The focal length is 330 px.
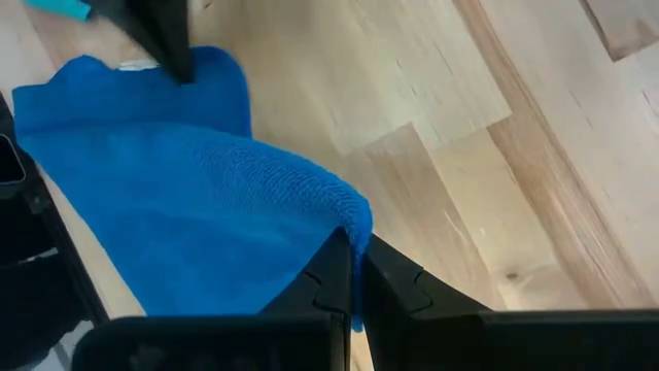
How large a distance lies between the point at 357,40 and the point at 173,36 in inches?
3.73

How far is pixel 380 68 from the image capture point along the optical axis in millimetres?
178

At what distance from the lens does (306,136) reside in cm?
19.5

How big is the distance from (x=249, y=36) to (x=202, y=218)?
0.116m

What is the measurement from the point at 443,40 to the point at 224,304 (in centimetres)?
20.4

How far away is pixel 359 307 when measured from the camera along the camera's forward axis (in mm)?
93

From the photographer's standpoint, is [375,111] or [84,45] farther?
[84,45]

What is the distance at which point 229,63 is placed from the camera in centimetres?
20.3

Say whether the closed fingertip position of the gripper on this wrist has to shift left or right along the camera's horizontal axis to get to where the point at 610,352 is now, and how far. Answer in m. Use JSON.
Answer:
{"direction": "right", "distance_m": 0.020}

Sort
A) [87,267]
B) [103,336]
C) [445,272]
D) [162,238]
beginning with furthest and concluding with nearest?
[87,267], [162,238], [445,272], [103,336]

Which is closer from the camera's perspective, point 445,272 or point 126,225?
point 445,272

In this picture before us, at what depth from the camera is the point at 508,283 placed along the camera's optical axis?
17.1cm

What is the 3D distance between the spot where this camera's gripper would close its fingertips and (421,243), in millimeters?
85

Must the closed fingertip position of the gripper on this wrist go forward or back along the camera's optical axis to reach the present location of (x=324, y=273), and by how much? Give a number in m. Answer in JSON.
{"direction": "back", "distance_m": 0.036}

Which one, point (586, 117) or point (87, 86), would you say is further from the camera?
point (87, 86)

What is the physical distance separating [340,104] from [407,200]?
2.53 inches

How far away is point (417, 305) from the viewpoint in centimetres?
6.1

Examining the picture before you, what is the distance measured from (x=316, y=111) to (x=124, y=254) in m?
0.179

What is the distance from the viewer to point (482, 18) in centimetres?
16.0

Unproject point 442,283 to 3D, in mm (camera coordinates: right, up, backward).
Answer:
(24, -21, -70)

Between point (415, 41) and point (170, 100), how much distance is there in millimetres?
155

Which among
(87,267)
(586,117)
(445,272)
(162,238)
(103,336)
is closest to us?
(103,336)

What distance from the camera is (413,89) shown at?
6.85 inches

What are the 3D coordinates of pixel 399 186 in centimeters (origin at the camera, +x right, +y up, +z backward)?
(3.8, 0.0, -18.2)

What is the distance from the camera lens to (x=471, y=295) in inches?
7.01

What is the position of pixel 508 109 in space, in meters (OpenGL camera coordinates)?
(0.087, 0.037, -0.162)

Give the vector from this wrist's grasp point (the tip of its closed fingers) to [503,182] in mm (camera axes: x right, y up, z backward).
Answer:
(77, 20, -57)
